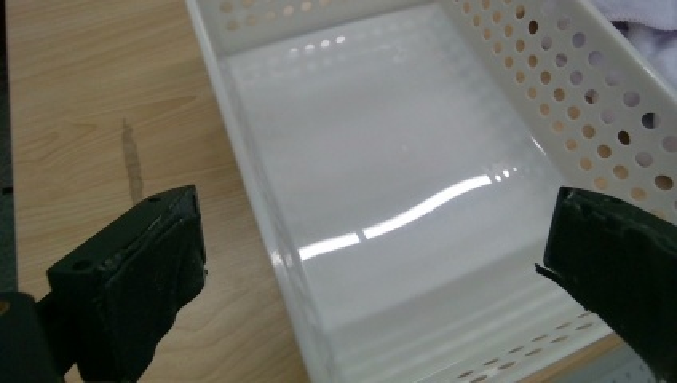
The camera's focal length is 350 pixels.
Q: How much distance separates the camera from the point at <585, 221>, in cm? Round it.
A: 8 cm
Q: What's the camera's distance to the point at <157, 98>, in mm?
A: 259 mm
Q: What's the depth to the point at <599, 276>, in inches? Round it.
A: 3 in
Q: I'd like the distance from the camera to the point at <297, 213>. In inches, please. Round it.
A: 9 in
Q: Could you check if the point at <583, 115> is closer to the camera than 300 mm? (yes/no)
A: Yes
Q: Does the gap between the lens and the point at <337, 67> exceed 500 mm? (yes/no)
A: No
